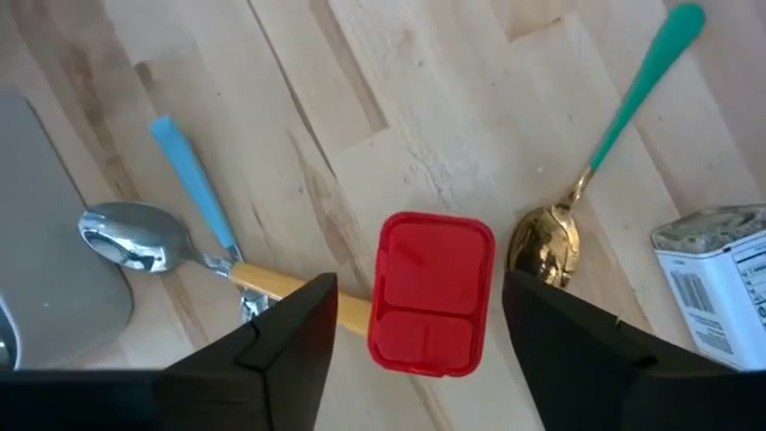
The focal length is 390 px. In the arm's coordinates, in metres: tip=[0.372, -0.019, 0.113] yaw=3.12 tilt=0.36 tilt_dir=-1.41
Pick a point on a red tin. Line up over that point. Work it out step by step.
Red tin: pixel (432, 291)
Where the gripper would land: (420, 266)
Gap right in the image ≈ 0.005 m
Gap up in the image ≈ -0.010 m
Image right, in the arm's axes = (cos(yaw), sin(yaw)) = (cos(3.12), sin(3.12)) = (-1.000, 0.022)
Image up, in the arm's axes = (-sin(yaw), cos(yaw)) = (-0.022, -1.000)
Move = gap right × image right + gap up × image up = 0.005 × (-1.000, 0.022) + (-0.010) × (-0.022, -1.000) = (-0.005, 0.010) m
New position = tip + move = (0.372, -0.019) + (-0.005, 0.010) = (0.367, -0.009) m
Length of the move = √((-0.005)² + 0.010²) = 0.011 m
Lined up to begin with (within 0.02 m)? 0.011 < 0.02, so yes
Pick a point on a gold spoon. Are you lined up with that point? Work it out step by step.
Gold spoon: pixel (545, 244)
Where the gripper would land: (420, 266)
Gap right in the image ≈ 0.069 m
Gap up in the image ≈ 0.005 m
Image right, in the arm's axes = (cos(yaw), sin(yaw)) = (cos(3.12), sin(3.12)) = (-1.000, 0.022)
Image up, in the arm's axes = (-sin(yaw), cos(yaw)) = (-0.022, -1.000)
Move = gap right × image right + gap up × image up = 0.069 × (-1.000, 0.022) + 0.005 × (-0.022, -1.000) = (-0.069, -0.003) m
New position = tip + move = (0.372, -0.019) + (-0.069, -0.003) = (0.303, -0.022) m
Length of the move = √((-0.069)² + (-0.003)²) = 0.069 m
Lined up (within 0.02 m)? 0.069 ≥ 0.02, so no
